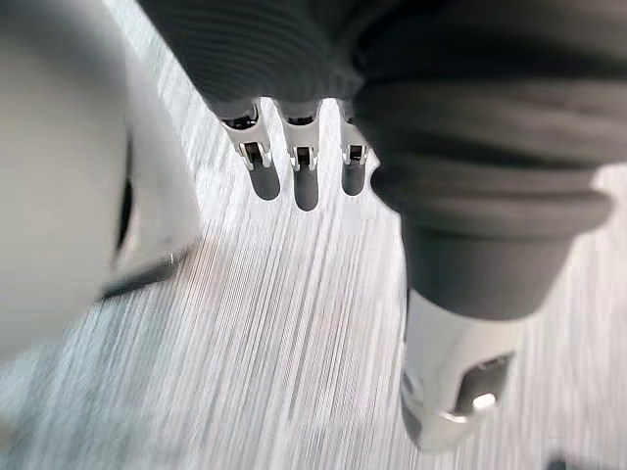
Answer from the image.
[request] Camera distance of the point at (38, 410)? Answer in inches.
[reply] 15.4 in.
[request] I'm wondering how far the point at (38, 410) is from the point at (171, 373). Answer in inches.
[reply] 6.5 in.
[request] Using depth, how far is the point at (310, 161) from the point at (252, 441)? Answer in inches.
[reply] 22.3 in.
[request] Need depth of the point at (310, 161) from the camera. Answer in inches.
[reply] 6.1 in.
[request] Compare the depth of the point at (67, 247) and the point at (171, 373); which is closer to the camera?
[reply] The point at (67, 247).
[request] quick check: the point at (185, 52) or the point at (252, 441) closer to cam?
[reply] The point at (185, 52).
